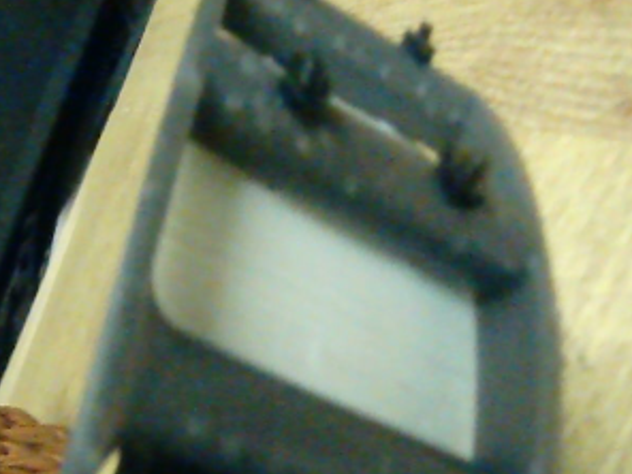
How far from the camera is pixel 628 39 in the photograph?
0.403 ft

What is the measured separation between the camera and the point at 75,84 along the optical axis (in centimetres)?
66.6

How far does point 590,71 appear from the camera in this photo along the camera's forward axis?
126 mm

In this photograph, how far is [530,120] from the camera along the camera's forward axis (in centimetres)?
13.3

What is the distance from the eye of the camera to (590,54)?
0.128 meters

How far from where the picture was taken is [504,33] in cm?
15.1

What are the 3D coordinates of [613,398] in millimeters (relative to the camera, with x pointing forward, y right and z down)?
(97, 41, 23)

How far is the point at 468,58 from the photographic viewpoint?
0.517ft

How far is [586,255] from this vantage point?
0.110 metres

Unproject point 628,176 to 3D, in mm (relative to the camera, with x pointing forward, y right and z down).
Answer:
(111, 50, -10)

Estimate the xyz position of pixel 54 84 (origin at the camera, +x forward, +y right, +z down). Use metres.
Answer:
(0.651, -0.304, -0.177)

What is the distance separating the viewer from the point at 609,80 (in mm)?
122
